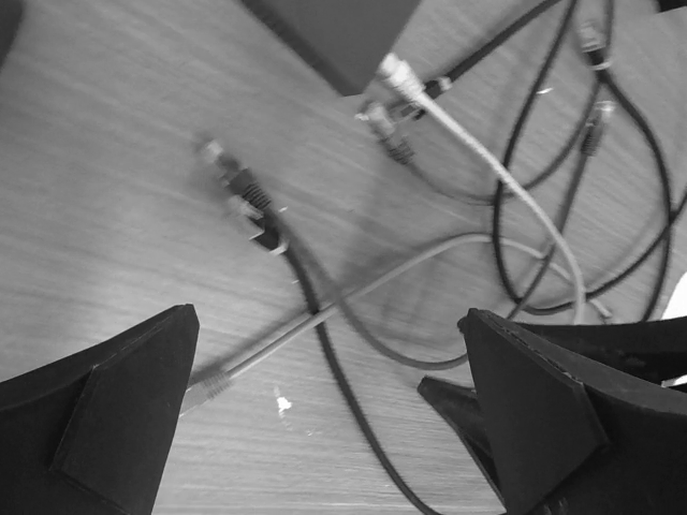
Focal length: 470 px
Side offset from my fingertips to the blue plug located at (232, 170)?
51 millimetres to the left, roughly.
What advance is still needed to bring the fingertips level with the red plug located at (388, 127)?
That'd be 160 millimetres.
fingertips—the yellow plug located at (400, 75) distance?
175 millimetres.
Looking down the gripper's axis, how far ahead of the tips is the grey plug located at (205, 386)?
Approx. 32 millimetres.
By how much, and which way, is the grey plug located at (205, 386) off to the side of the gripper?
Just about 73 millimetres to the left.
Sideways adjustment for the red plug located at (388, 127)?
Just about 34 millimetres to the right.
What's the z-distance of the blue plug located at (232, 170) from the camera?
I'd say 238 millimetres.
